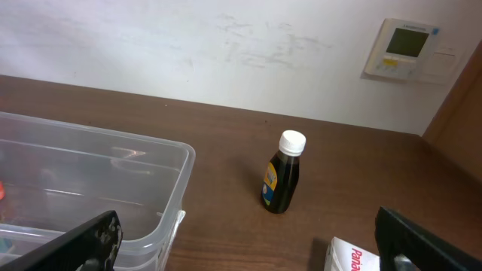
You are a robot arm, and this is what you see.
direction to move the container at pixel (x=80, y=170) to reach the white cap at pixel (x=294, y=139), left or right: right
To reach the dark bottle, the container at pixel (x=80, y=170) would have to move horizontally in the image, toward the right.
